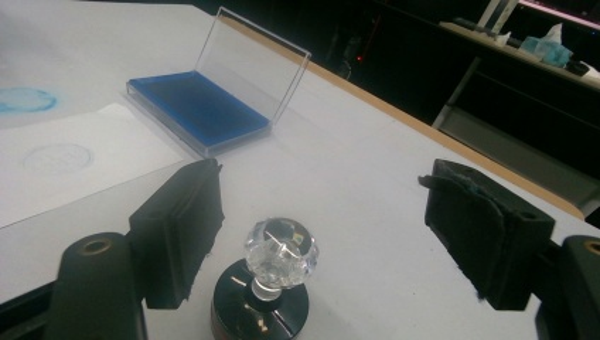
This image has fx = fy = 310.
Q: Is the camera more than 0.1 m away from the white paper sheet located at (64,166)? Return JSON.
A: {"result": true}
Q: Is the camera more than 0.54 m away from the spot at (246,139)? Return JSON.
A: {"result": false}
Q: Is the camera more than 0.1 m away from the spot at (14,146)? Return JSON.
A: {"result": true}
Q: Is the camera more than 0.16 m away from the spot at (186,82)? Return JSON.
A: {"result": true}
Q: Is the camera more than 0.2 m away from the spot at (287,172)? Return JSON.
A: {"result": true}
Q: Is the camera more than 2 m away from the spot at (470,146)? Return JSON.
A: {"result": false}
